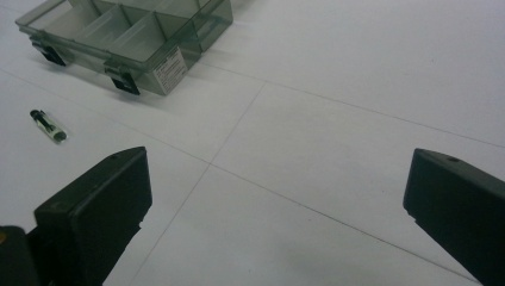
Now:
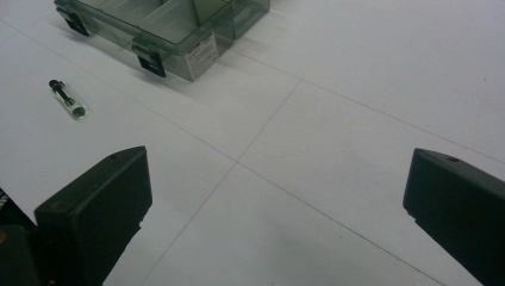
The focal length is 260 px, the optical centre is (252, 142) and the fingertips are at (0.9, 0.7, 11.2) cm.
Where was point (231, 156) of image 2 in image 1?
[205, 159]
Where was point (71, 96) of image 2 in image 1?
[52, 123]
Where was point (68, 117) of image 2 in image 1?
[50, 142]
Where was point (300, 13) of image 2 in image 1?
[262, 21]
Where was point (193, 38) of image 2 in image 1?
[159, 55]
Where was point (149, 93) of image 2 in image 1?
[125, 111]
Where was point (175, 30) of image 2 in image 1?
[143, 50]
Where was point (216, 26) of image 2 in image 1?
[180, 42]
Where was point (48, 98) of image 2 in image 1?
[30, 127]
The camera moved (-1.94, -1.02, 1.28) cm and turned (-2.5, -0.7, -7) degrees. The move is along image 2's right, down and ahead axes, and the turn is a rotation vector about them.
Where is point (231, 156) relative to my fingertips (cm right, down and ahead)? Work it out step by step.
Match in image 1: (205, 159)
Lens distortion: small
With the camera's turn undone = (205, 159) rotated by (2.5, 0.7, 7) degrees = (207, 142)
Shift in x = 207 − 231 = -24 px
Pixels from centre = 207 − 252 = -45 px
Depth = (focal length × move right − pixels from centre × move ahead) / shift = (260 × (-1.94) − (-45) × 1.28) / (-24) = (-504.4 − (-57.6)) / (-24) = -446.8 / (-24) = 18.6 cm
Right of the camera = (x − centre x) × depth / focal length = (231 − 252) × 18.6 / 260 = -1.5 cm
Down from the camera = (y − centre y) × depth / focal length = (156 − 142) × 18.6 / 260 = 1.0 cm
From the fingertips = (right, down, depth) − fingertips = (-1.5, 1.0, 18.6) − (0.9, 0.7, 11.2) = (-2.4, 0.3, 7.4) cm
Between the fingers? no
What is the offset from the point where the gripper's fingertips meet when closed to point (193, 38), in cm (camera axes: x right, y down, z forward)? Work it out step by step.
Match in image 1: (159, 55)
Lens distortion: small
With the camera's turn undone = (159, 55) rotated by (2.5, 0.7, 7) degrees = (173, 32)
Shift in x = 173 − 193 = -20 px
Pixels from centre = 173 − 252 = -79 px
Depth = (focal length × move right − pixels from centre × move ahead) / shift = (260 × (-1.94) − (-79) × 1.28) / (-20) = (-504.4 − (-101.12)) / (-20) = -403.28 / (-20) = 20.2 cm
Right of the camera = (x − centre x) × depth / focal length = (193 − 252) × 20.2 / 260 = -4.6 cm
Down from the camera = (y − centre y) × depth / focal length = (38 − 142) × 20.2 / 260 = -8.1 cm
From the fingertips = (right, down, depth) − fingertips = (-4.6, -8.1, 20.2) − (0.9, 0.7, 11.2) = (-5.5, -8.8, 9.0) cm
Between the fingers? no
